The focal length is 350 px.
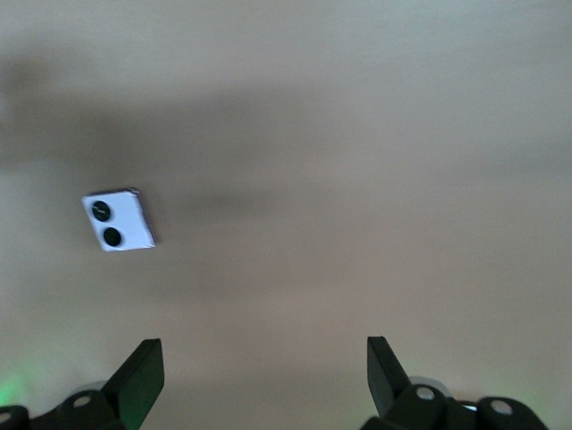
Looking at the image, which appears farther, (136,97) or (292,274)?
(292,274)

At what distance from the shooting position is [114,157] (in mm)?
447

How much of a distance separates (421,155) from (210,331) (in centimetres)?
41.4

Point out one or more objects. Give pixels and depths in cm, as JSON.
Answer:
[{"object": "phone", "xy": [118, 221], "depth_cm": 46.9}]

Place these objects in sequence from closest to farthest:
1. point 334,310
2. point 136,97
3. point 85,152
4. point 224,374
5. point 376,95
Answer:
point 376,95
point 136,97
point 85,152
point 334,310
point 224,374

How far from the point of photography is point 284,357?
1.873 ft

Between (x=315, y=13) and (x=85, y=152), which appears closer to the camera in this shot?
(x=315, y=13)

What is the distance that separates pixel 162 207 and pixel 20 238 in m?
0.235

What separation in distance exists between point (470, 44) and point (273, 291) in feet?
1.286

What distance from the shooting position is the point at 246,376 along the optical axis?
0.599m

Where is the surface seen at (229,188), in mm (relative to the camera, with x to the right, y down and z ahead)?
(-74, -35, 451)

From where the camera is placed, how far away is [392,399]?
0.372ft

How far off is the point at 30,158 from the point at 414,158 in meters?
0.492

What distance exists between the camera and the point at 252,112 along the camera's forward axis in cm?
40.6

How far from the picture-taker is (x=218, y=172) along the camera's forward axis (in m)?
0.443

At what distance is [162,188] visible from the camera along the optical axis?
0.460 meters

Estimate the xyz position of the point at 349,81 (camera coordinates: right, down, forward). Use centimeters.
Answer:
(7.0, -14.7, 38.2)

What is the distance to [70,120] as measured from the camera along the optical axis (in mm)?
430
